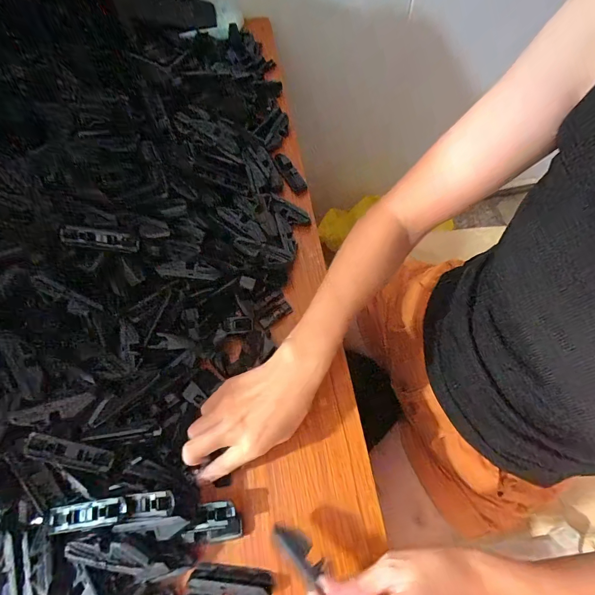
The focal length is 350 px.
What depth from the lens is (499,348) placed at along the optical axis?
13.82 inches

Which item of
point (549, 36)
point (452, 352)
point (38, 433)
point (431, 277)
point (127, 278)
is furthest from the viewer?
point (431, 277)

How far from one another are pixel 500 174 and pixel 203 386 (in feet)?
1.11

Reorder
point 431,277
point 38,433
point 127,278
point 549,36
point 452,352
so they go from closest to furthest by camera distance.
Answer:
1. point 549,36
2. point 38,433
3. point 127,278
4. point 452,352
5. point 431,277

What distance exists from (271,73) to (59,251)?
0.43m

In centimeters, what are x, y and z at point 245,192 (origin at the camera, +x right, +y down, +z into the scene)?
(-6.6, -13.4, 44.3)

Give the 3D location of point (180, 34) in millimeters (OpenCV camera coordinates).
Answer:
(-195, -439, 581)

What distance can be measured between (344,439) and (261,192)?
0.31 m

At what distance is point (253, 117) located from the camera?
51.3 cm

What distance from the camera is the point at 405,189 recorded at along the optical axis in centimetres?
32.8

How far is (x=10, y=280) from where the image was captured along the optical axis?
13.51 inches

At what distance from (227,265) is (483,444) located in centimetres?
36.6

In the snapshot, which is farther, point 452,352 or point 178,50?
point 178,50

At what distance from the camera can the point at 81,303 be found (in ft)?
1.18

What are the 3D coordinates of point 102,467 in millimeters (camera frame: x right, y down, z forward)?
(-179, 156, 319)

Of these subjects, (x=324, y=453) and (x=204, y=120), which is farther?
(x=204, y=120)

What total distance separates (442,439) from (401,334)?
147mm

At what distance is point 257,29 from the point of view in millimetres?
608

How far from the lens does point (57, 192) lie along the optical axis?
36.6cm

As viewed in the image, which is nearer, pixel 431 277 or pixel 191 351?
pixel 191 351

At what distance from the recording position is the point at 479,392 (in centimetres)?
38.7

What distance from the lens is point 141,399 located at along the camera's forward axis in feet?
1.14

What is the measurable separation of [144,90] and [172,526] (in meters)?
0.46
